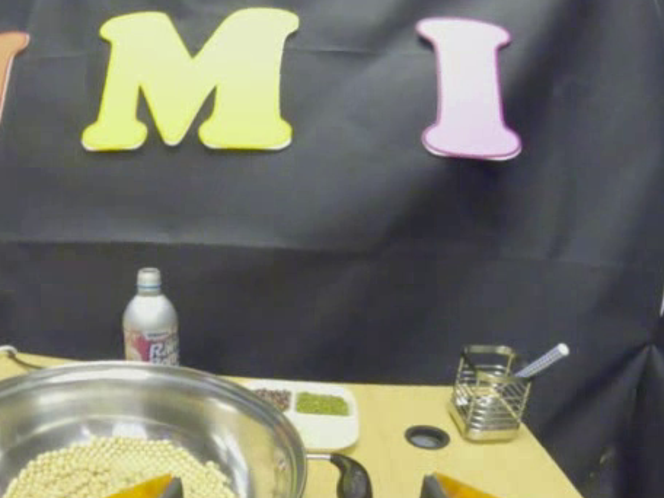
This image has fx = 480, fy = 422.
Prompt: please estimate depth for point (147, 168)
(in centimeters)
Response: 73.4 cm.

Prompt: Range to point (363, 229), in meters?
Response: 0.759 m.

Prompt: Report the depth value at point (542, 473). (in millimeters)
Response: 417 mm.

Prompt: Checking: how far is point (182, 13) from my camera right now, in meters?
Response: 0.710 m.

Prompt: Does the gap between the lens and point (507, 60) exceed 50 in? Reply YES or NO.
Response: NO.

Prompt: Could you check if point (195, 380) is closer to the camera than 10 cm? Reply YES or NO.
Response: NO.

